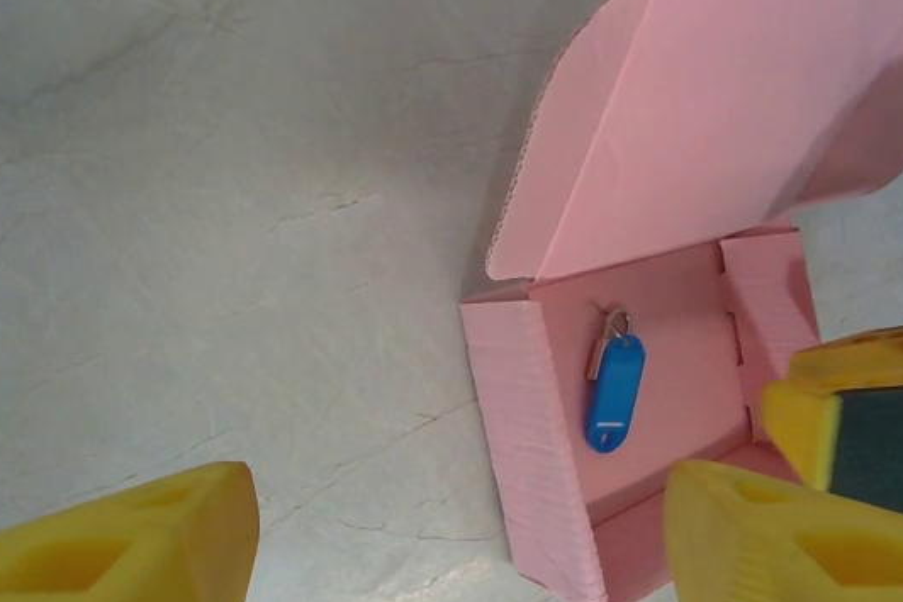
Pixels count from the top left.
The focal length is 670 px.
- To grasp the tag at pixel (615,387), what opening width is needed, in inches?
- approx. 0.8in
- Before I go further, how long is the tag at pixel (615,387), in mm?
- approx. 58mm
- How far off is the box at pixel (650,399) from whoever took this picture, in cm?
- approx. 28.8cm
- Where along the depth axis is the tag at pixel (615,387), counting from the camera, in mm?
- approx. 261mm
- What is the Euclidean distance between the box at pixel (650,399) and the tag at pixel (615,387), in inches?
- approx. 1.5in
